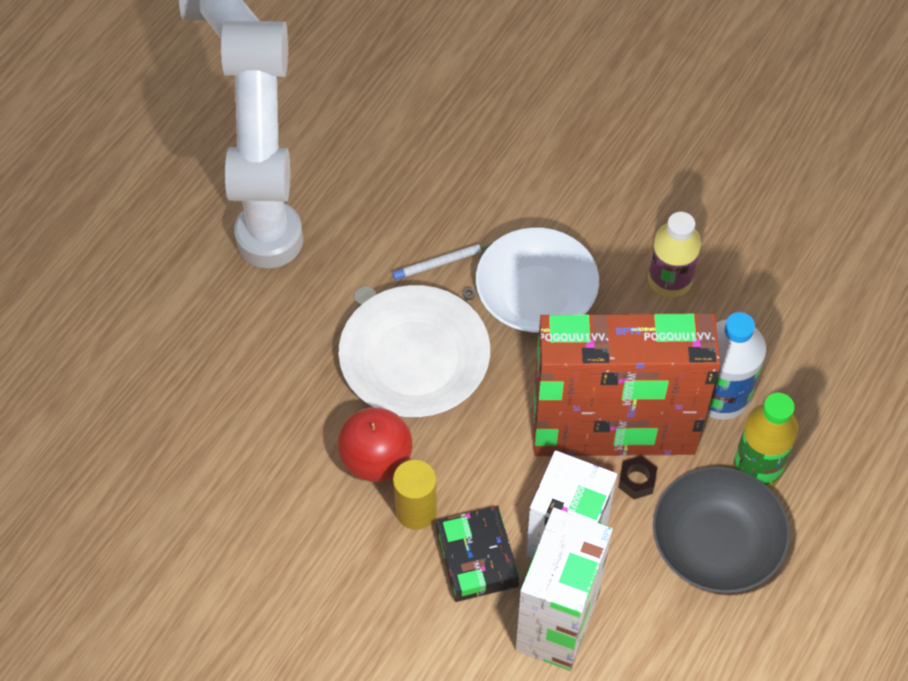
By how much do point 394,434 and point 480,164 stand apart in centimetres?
42.1

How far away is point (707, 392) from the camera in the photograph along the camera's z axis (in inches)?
67.85

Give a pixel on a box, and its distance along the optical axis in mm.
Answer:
(562, 589), 1592 mm

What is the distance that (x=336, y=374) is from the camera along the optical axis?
1.904 m

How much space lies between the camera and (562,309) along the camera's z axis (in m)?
1.942

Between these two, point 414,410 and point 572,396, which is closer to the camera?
point 572,396

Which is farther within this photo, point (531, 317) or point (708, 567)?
point (531, 317)

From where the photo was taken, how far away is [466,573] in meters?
1.751

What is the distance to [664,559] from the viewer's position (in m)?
1.752

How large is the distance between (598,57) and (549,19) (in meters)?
0.087

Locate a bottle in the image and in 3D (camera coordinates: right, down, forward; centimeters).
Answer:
(736, 366), at (30.0, 2.8, 177.9)

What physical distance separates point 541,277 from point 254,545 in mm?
462

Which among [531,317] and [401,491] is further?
[531,317]

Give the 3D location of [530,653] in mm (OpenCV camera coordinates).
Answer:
(79, 323, 1727)

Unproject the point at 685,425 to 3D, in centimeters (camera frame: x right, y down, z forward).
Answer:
(24.8, 9.1, 178.8)

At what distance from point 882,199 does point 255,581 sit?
879 millimetres

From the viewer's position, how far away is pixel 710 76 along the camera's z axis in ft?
6.943

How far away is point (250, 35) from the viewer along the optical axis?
1798 mm

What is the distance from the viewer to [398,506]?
177.8 cm
